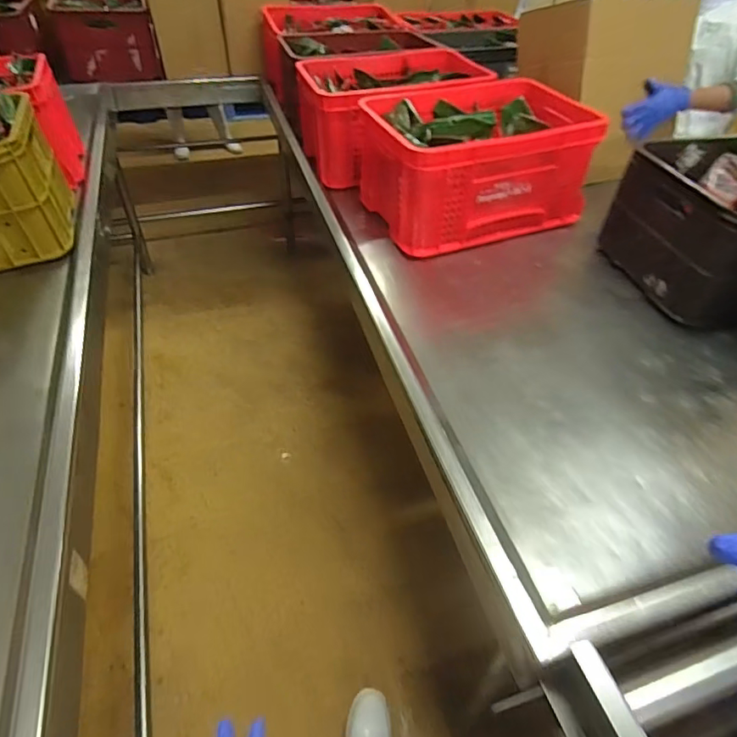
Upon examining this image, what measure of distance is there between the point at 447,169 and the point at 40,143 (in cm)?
92.4

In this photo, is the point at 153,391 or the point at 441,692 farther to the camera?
the point at 153,391

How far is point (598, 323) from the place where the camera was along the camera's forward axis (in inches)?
39.30

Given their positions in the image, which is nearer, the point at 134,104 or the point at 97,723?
the point at 97,723

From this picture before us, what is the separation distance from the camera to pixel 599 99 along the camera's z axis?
4.317 ft

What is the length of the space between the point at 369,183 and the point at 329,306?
0.956 m

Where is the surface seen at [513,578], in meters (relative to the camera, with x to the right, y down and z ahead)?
(0.187, 0.270, 0.649)

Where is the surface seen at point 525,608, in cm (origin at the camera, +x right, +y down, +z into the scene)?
(19.6, 29.8, 62.7)

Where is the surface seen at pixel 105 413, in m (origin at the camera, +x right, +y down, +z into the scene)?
(-0.923, 0.157, 1.796)

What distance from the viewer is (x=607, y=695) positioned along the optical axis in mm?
516

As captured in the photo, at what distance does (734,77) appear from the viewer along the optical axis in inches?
55.35

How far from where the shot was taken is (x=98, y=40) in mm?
1982

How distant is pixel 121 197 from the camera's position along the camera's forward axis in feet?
7.138

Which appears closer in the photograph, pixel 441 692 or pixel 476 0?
pixel 441 692

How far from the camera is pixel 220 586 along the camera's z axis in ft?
4.624

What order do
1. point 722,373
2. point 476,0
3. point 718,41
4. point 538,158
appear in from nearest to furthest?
1. point 722,373
2. point 538,158
3. point 718,41
4. point 476,0

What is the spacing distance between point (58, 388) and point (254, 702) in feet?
3.012

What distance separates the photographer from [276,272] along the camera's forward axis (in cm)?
250.6

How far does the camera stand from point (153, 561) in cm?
143.4

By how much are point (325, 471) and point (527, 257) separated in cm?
93.2

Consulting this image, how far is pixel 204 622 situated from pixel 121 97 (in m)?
2.033

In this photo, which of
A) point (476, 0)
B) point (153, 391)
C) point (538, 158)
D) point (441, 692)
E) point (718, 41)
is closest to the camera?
point (538, 158)

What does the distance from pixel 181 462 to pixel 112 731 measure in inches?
28.75
